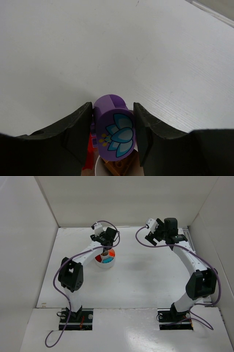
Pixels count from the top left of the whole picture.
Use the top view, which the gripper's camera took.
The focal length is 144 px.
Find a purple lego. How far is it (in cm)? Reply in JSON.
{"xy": [114, 132], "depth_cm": 12.9}
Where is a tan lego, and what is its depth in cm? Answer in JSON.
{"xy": [118, 167], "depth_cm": 20.6}
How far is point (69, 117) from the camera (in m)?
0.102
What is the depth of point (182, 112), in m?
0.289
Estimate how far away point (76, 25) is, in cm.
32.0
